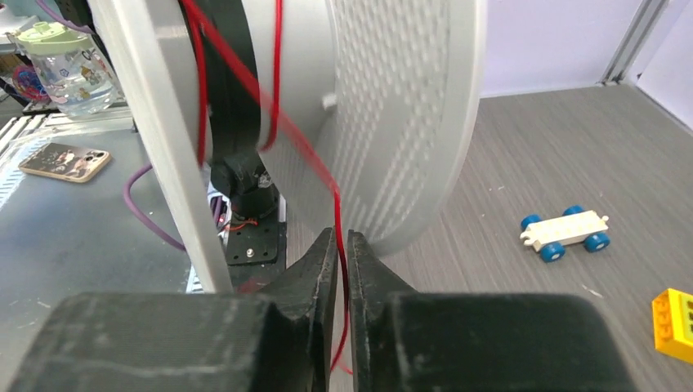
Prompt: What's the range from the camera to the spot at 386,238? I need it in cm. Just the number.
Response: 13

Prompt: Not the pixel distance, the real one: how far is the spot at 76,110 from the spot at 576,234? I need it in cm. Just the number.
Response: 93

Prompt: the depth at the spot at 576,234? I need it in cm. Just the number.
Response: 45

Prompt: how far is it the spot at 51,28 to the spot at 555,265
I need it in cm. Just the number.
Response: 94

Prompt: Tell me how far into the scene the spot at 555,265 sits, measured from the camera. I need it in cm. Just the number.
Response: 45

